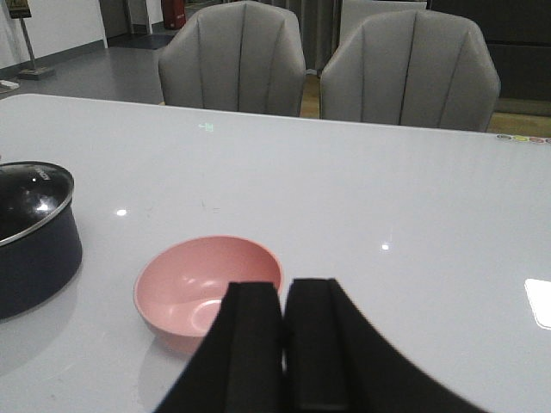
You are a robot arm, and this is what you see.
distance camera the spot at pixel <18, 249>
(Unit: inches) 15.4 inches
Camera distance of the spot at pixel <269, 112> (inches)? 54.4 inches
ok so the spot at pixel <396, 380> and the spot at pixel <457, 65>, which one is further away from the camera in this shot The spot at pixel <457, 65>
Now determine: the spot at pixel <128, 284> or the spot at pixel <196, 92>, which is farther from the camera? The spot at pixel <196, 92>
The spot at pixel <443, 51> closer than 59 inches to the lens? Yes
How much is the distance from the spot at pixel <457, 65> to the spot at pixel <396, 380> (inches)? 49.2 inches
The spot at pixel <18, 249> from the spot at pixel <443, 51>, distance (inches)? 45.2 inches
